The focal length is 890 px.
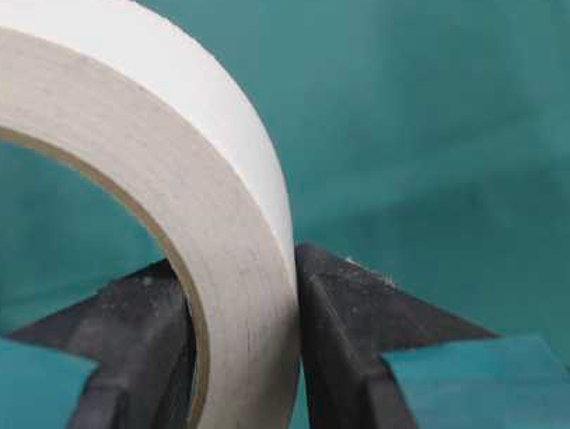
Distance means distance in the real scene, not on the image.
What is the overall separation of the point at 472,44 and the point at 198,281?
40.2cm

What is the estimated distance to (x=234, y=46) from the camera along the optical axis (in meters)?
0.543

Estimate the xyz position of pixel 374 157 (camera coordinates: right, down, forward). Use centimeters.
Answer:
(4.8, -3.1, 48.8)

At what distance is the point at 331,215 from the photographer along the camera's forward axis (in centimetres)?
47.8

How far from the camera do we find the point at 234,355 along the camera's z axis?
13.4cm

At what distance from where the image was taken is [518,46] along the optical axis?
0.490 metres

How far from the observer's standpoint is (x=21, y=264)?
0.518 m

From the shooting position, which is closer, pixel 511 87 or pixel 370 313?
pixel 370 313

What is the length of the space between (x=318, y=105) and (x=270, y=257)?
1.283 feet

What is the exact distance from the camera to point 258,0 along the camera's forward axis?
552 mm

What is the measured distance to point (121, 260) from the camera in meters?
0.500

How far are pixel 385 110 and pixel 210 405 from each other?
377 millimetres

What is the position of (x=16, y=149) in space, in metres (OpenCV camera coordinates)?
(-0.172, -0.042, 0.560)

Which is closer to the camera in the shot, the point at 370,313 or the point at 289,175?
the point at 370,313

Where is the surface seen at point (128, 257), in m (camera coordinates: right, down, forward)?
(-0.089, 0.024, 0.499)

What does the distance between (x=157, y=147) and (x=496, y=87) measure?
1.288 feet

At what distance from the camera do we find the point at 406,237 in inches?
18.11

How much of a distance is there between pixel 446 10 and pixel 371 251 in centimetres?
15.1

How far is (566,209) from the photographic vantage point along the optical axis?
0.443 meters

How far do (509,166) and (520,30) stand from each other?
8.2 centimetres

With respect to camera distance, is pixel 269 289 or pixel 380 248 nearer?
pixel 269 289
